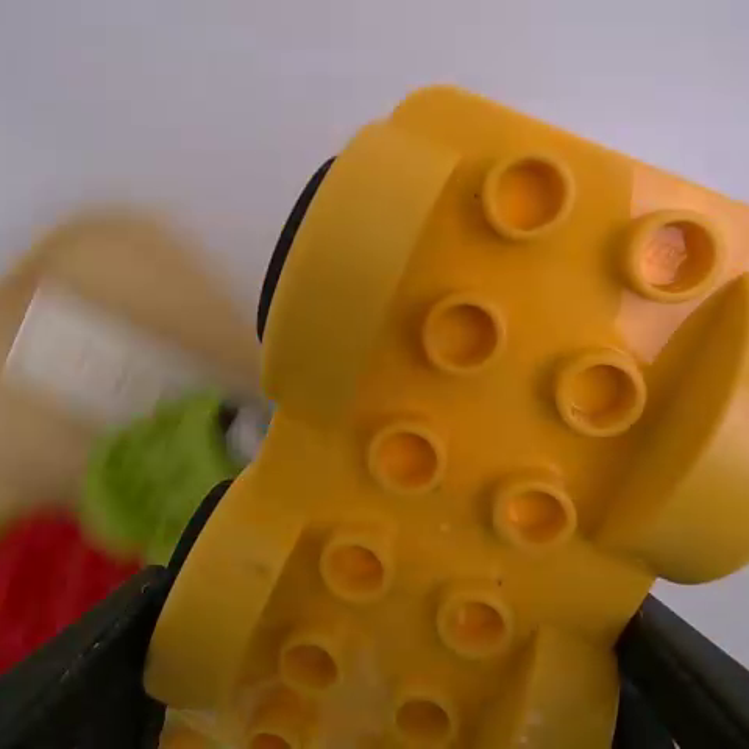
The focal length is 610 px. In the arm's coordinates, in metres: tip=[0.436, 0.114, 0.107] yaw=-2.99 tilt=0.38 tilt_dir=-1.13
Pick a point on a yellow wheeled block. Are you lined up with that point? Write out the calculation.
Yellow wheeled block: at (559, 367)
Going straight down, the gripper lands at: (372, 601)
Offset right in the picture ≈ 0.023 m
Offset up in the picture ≈ 0.039 m
Picture right, in the arm's axes = (cos(yaw), sin(yaw)) = (cos(-2.99), sin(-2.99)) = (-0.989, -0.151)
Picture up, in the arm's axes = (-sin(yaw), cos(yaw)) = (0.151, -0.989)
Move = offset right * picture right + offset up * picture up = 0.023 * (-0.989, -0.151) + 0.039 * (0.151, -0.989) = (-0.017, -0.042) m
Goal = tip + move = (0.436, 0.114) + (-0.017, -0.042) = (0.419, 0.072) m
Distance to move = sqrt((-0.017)^2 + (-0.042)^2) = 0.045 m
Lined up (within 0.02 m)? 0.045 >= 0.02, so no
